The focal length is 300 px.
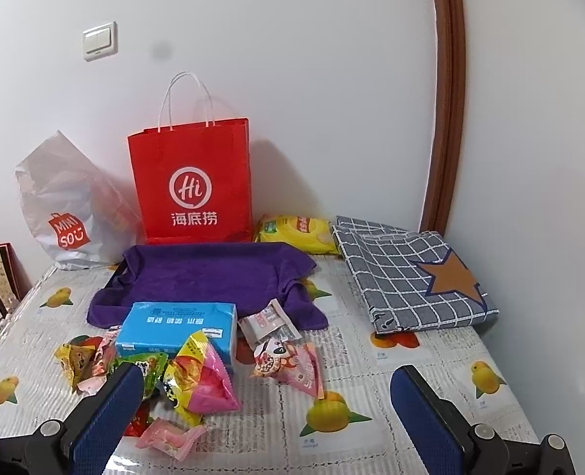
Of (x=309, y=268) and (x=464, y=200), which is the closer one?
(x=309, y=268)

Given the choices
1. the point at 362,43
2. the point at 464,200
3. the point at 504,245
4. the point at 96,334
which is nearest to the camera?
the point at 96,334

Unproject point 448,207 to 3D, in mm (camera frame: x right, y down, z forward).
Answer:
(395, -88, 685)

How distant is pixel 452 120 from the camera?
602 millimetres

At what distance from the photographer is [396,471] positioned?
0.232 m

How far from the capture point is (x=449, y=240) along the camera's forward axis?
691mm

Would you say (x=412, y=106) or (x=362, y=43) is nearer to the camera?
(x=362, y=43)

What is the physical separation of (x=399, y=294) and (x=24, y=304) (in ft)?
2.466

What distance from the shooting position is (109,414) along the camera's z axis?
67 millimetres

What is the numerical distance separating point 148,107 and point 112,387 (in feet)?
2.164

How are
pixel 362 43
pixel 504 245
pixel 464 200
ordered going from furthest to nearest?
pixel 464 200 > pixel 362 43 > pixel 504 245

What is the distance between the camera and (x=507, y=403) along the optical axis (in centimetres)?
29.4

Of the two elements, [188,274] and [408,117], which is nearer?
[188,274]

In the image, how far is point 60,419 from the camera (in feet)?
0.786

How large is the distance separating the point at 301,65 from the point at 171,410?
0.673m

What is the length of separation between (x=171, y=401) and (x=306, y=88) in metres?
0.628

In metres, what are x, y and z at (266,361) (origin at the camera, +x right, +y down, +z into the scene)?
(-0.028, 0.140, 0.316)

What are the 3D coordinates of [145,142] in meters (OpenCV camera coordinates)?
(-0.265, -0.185, 0.489)

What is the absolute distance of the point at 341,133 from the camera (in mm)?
653

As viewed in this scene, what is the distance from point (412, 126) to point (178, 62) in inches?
21.71

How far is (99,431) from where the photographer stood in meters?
0.059

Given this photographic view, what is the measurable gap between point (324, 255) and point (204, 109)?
0.412 metres

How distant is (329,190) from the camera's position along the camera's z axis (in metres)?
0.708
